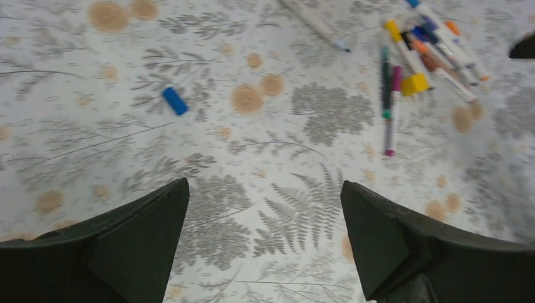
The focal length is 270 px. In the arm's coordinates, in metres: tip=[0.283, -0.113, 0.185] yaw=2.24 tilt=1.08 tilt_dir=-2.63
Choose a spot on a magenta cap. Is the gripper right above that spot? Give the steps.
Magenta cap: pixel (398, 69)
Going straight down, the gripper lands at: (224, 197)
Gap right in the image ≈ 0.256 m
Gap up in the image ≈ 0.194 m
Image right, in the arm's axes = (cos(yaw), sin(yaw)) = (cos(2.24), sin(2.24)) = (-0.620, 0.784)
Image up, in the arm's axes = (-sin(yaw), cos(yaw)) = (-0.784, -0.620)
Move = gap right × image right + gap up × image up = 0.256 × (-0.620, 0.784) + 0.194 × (-0.784, -0.620) = (-0.311, 0.080) m
New position = tip + move = (0.283, -0.113) + (-0.311, 0.080) = (-0.028, -0.033) m
Distance to move = √((-0.311)² + 0.080²) = 0.321 m
Lined up (within 0.02 m)? 0.321 ≥ 0.02, so no
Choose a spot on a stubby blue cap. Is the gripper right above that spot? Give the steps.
Stubby blue cap: pixel (179, 106)
Going straight down, the gripper lands at: (224, 197)
Gap right in the image ≈ -0.056 m
Gap up in the image ≈ 0.099 m
Image right, in the arm's axes = (cos(yaw), sin(yaw)) = (cos(2.24), sin(2.24)) = (-0.620, 0.784)
Image up, in the arm's axes = (-sin(yaw), cos(yaw)) = (-0.784, -0.620)
Move = gap right × image right + gap up × image up = -0.056 × (-0.620, 0.784) + 0.099 × (-0.784, -0.620) = (-0.043, -0.105) m
New position = tip + move = (0.283, -0.113) + (-0.043, -0.105) = (0.240, -0.218) m
Distance to move = √((-0.043)² + (-0.105)²) = 0.113 m
Lined up (within 0.02 m)? 0.113 ≥ 0.02, so no
